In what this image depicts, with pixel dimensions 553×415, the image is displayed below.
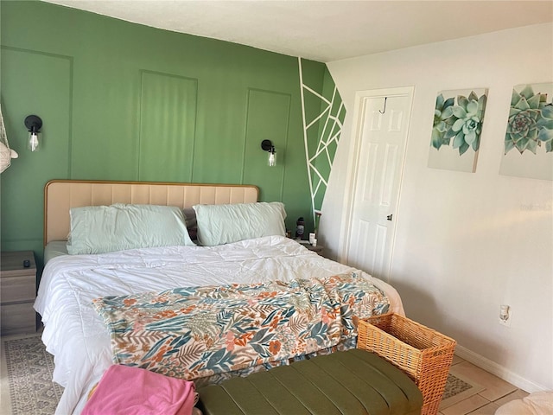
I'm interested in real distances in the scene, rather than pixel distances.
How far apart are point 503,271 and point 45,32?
3754mm

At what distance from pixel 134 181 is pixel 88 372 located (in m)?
2.11

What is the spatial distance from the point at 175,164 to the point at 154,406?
2.57 meters

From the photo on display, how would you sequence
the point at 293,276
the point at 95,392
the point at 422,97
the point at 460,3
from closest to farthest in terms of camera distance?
the point at 95,392 → the point at 460,3 → the point at 293,276 → the point at 422,97

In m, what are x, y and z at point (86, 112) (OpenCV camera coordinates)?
(-1.52, -0.76, 3.37)

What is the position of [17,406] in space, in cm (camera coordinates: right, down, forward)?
(-137, 106, 223)

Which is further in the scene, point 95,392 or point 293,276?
point 293,276

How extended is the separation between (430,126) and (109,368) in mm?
2919

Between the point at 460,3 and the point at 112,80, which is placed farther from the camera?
the point at 112,80

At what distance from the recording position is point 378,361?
2205 millimetres

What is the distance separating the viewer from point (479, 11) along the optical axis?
258 cm

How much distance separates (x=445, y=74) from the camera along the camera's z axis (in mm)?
3326

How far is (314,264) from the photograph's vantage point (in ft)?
10.6

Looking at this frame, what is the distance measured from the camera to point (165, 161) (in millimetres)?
3760

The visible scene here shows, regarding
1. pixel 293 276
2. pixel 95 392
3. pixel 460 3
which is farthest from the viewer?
pixel 293 276

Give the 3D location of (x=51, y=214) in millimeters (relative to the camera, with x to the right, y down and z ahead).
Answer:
(-1761, 57, 3281)

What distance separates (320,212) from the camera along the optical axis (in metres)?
4.62

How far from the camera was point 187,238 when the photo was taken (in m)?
3.41

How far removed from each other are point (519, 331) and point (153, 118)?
3.27m

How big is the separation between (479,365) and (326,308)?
1.52 meters

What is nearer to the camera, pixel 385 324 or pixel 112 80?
pixel 385 324

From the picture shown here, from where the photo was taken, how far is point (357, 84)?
4.15m

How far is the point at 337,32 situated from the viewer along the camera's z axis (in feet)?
10.7
